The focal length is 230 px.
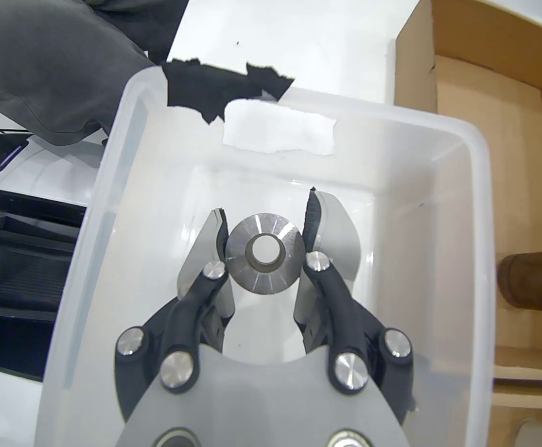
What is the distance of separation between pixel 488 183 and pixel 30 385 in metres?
0.659

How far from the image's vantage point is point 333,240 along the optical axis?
10.1cm

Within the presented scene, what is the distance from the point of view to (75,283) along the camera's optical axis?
0.097 m

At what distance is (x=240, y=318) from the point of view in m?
0.192

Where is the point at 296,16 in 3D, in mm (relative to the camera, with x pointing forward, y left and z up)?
(248, -29, 240)

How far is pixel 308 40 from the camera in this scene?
0.796 ft

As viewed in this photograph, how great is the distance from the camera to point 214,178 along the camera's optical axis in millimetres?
210

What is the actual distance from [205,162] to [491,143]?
301 mm

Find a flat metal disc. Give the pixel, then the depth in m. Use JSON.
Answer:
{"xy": [263, 254], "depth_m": 0.114}

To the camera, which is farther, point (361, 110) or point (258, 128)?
point (258, 128)

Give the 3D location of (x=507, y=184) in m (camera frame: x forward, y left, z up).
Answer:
(0.221, -0.247, 0.039)

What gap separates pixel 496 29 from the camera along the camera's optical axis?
0.201 metres

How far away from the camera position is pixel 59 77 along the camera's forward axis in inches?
11.23

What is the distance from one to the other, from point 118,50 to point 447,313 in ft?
1.514

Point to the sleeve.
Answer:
(540,279)

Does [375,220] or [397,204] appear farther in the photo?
[375,220]

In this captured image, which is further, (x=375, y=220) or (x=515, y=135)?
(x=515, y=135)

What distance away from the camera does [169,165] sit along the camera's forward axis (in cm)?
20.4

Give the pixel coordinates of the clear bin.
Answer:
(117, 157)
